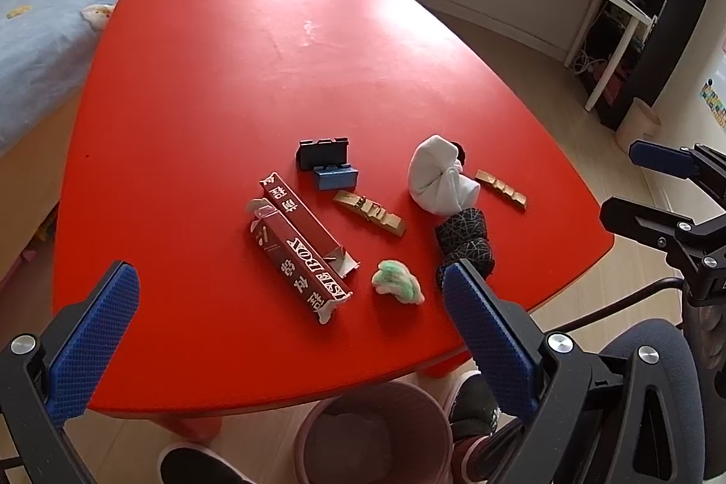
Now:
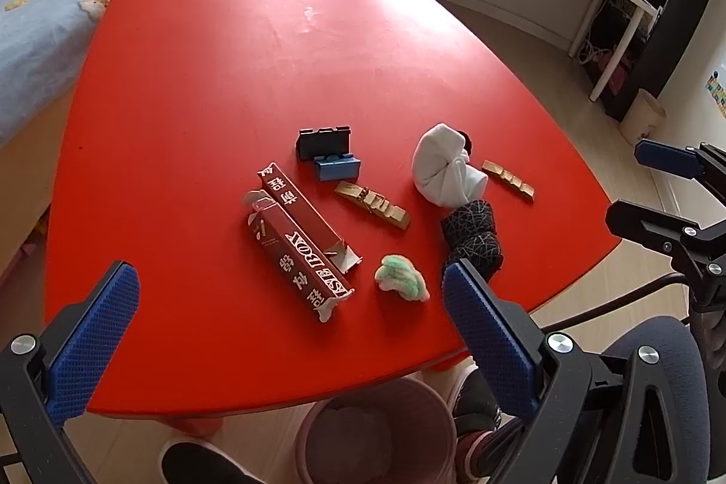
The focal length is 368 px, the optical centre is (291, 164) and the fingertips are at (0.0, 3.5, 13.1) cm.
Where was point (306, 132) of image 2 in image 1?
[306, 143]
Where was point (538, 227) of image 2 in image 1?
[530, 234]
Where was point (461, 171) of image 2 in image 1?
[454, 180]
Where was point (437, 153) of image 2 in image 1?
[432, 163]
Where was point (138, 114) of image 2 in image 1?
[143, 124]
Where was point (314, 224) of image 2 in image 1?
[314, 231]
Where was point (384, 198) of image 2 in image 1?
[380, 206]
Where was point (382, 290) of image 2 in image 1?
[379, 294]
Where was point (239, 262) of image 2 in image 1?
[241, 266]
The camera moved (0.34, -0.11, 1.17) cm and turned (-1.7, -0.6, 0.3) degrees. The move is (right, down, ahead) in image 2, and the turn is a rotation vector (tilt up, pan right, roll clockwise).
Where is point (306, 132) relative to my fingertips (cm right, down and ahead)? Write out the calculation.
Match in image 1: (306, 143)
Lens distortion: small
With the camera's turn undone = (306, 143) rotated by (1.7, 0.6, -0.3) degrees = (310, 132)
Disparity in x = 310 - 306 = 4 px, too small to triangulate
Depth by eye ≈ 27.7 cm
Right of the camera = (x - centre x) * depth / focal length = (306 - 291) * 27.7 / 368 = 1.1 cm
Down from the camera = (y - centre y) * depth / focal length = (132 - 164) * 27.7 / 368 = -2.4 cm
Offset = (right, down, depth) - fingertips = (1.1, -2.4, 27.7) - (0.0, 3.5, 13.1) = (1.1, -5.9, 14.6) cm
Between the fingers? no
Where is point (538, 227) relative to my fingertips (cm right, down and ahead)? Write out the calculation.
Match in image 1: (530, 234)
Lens distortion: too large to triangulate
Depth by eye ≈ 25.9 cm
Right of the camera ≈ 21.2 cm
Down from the camera ≈ 5.4 cm
Offset = (right, down, depth) - fingertips = (21.2, 5.4, 25.9) - (0.0, 3.5, 13.1) = (21.2, 1.9, 12.8) cm
Between the fingers? no
